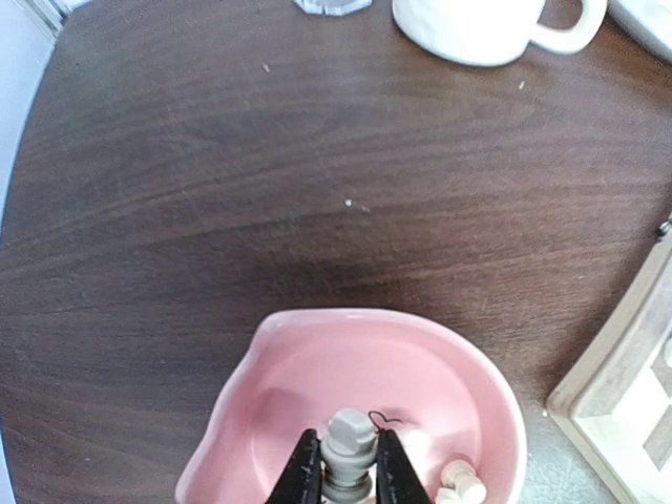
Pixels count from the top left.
Please report the distance between the lens and the spot at (335, 457). (in centimeters)
around 8.3 cm
What's the distance to the spot at (373, 112) from the camera position, in centimeters?
around 19.2 cm
Depth reading at the spot at (554, 14), in centimeters?
around 21.3 cm
